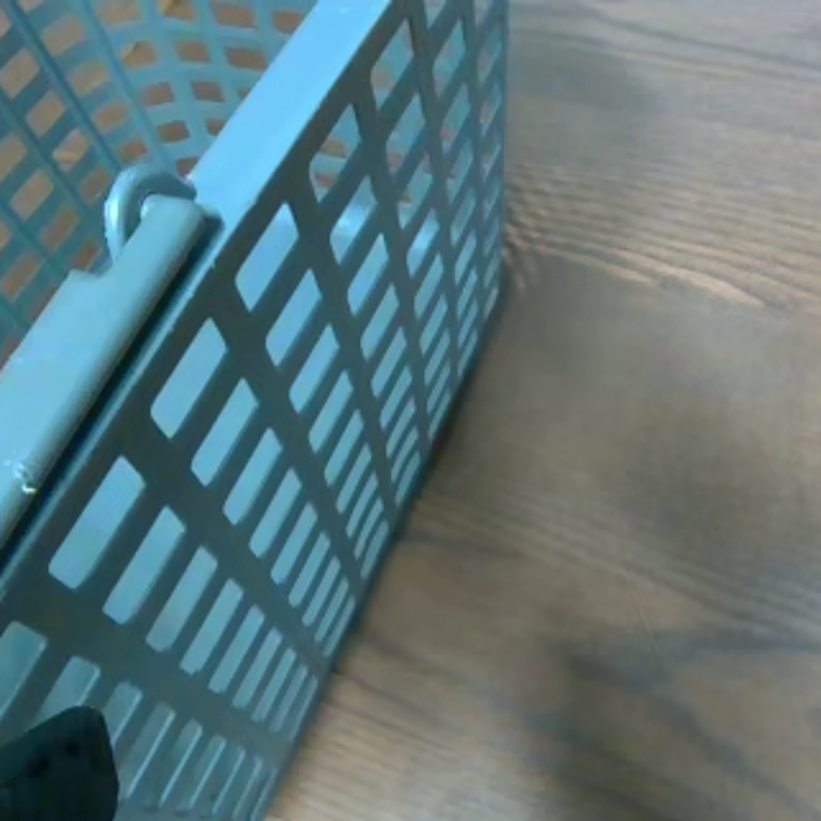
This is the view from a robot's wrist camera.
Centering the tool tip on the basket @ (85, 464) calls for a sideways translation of 0.058 m to the left.
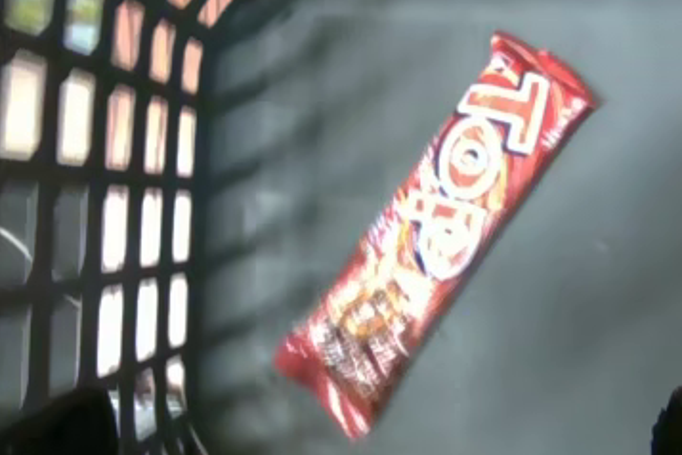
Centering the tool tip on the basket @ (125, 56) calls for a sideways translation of 0.088 m to the left.
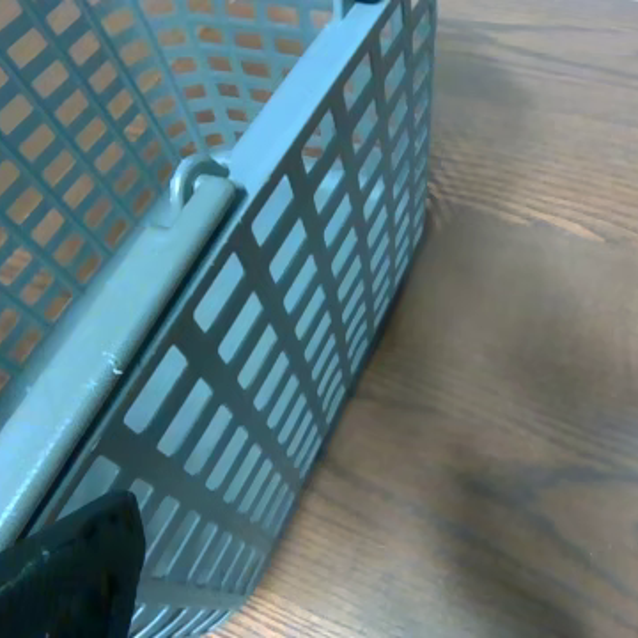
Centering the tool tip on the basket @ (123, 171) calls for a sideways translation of 0.207 m to the left.
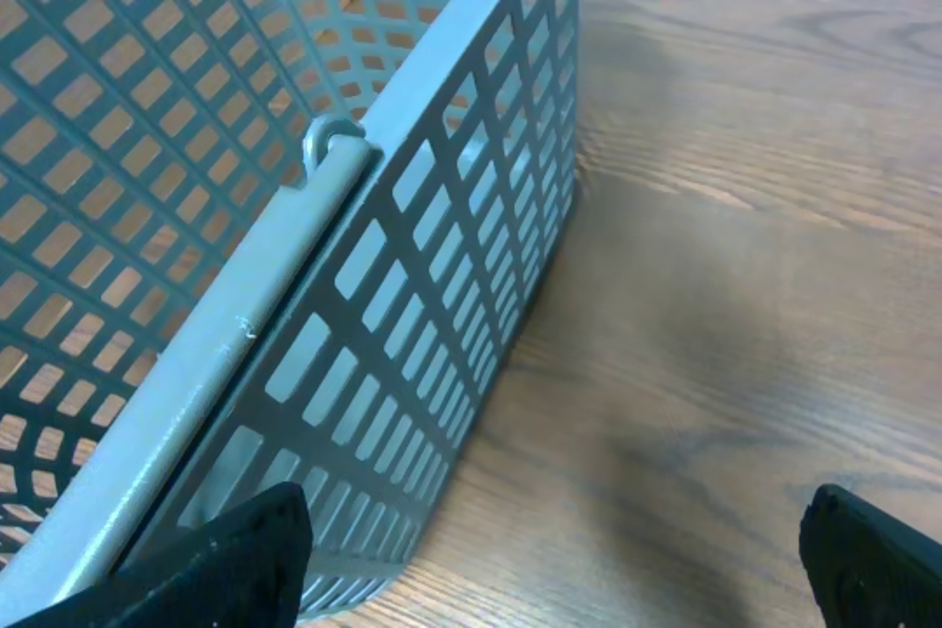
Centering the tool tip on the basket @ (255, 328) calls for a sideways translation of 0.061 m to the left.
